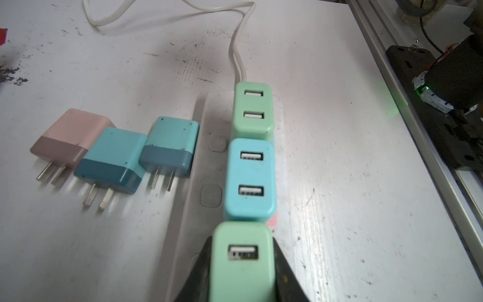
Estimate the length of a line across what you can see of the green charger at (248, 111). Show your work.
Physical span ~ 2.6 cm
Edge pixels: (232, 110), (273, 114)
Span in pixels = sqrt((273 - 232)**2 + (114 - 110)**2) = 41 px
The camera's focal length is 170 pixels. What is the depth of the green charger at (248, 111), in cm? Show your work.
Distance = focal length * physical span / span in pixels = 170 * 2.6 / 41 = 10.8 cm
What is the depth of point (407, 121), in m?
0.217
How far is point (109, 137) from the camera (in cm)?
14.3
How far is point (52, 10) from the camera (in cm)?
25.8
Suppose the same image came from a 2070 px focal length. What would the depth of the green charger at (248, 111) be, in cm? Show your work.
Distance = focal length * physical span / span in pixels = 2070 * 2.6 / 41 = 131.3 cm
